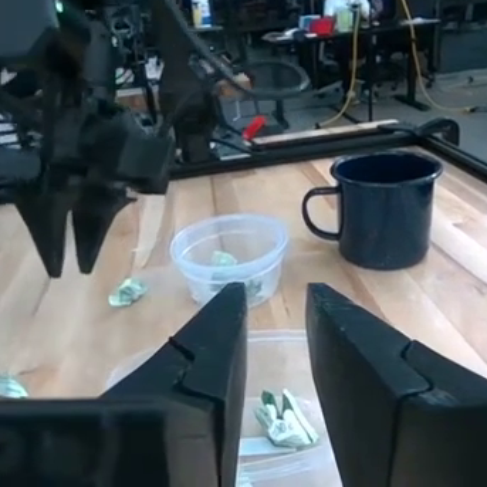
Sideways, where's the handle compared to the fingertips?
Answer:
6.7 centimetres to the right.
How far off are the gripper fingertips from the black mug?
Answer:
31.6 centimetres.
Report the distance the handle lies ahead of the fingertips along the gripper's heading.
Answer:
34.6 centimetres.
